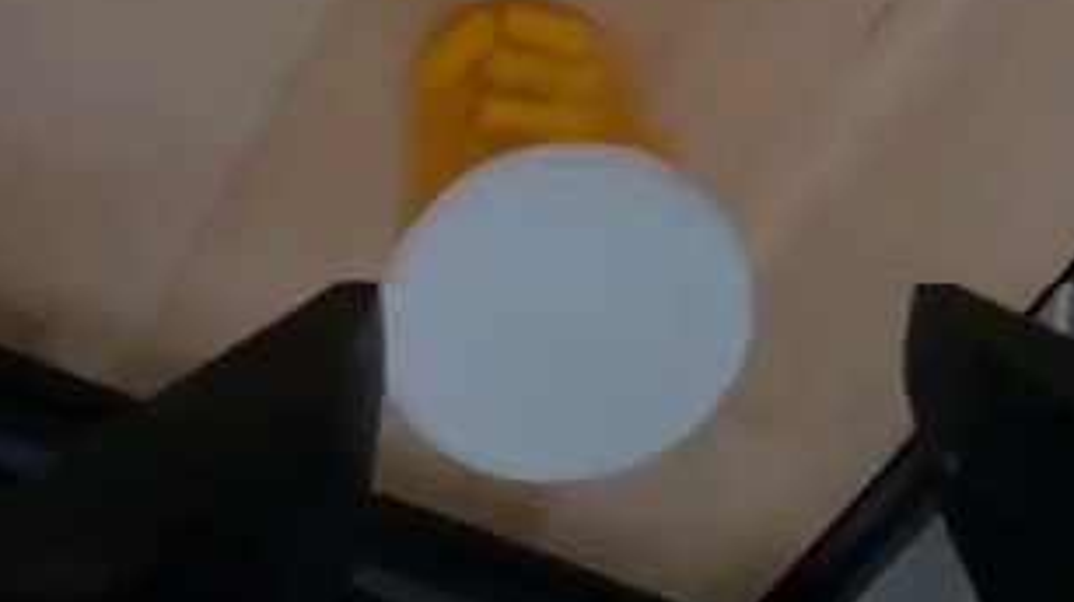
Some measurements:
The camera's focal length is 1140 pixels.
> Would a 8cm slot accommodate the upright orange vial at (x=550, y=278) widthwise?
yes
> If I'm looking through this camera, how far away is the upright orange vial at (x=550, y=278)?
Close to 13.1cm.
